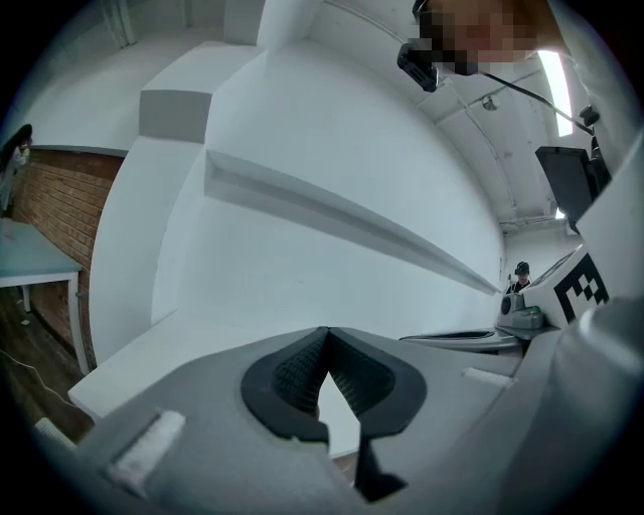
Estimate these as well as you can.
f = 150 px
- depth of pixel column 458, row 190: 1.238m
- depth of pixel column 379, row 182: 0.768m
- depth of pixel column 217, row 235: 0.620m
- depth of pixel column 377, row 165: 0.775m
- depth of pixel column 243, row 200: 0.666m
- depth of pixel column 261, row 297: 0.687m
